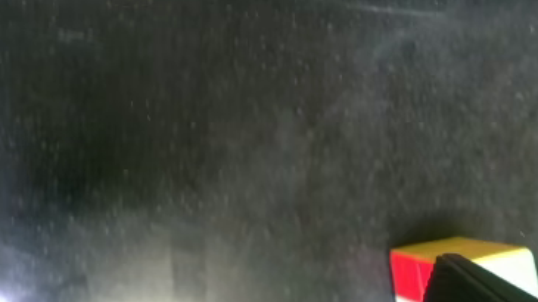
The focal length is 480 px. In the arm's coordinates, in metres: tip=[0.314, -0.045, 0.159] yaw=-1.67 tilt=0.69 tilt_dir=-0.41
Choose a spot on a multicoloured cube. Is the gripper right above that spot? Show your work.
Multicoloured cube: at (506, 260)
Where the gripper would land: (127, 211)
Error right in the picture: about 0.186 m
Error up in the picture: about -0.019 m
Picture right, in the arm's axes = (cos(yaw), sin(yaw)) = (cos(-1.67), sin(-1.67)) = (-0.099, -0.995)
Picture up, in the arm's axes = (-sin(yaw), cos(yaw)) = (0.995, -0.099)
Move = error right * picture right + error up * picture up = 0.186 * (-0.099, -0.995) + (-0.019) * (0.995, -0.099) = (-0.037, -0.183) m
Target = tip + move = (0.314, -0.045) + (-0.037, -0.183) = (0.277, -0.228) m
Distance to move = sqrt((-0.037)^2 + (-0.183)^2) = 0.187 m
Lined up (within 0.02 m)? 0.187 >= 0.02, so no
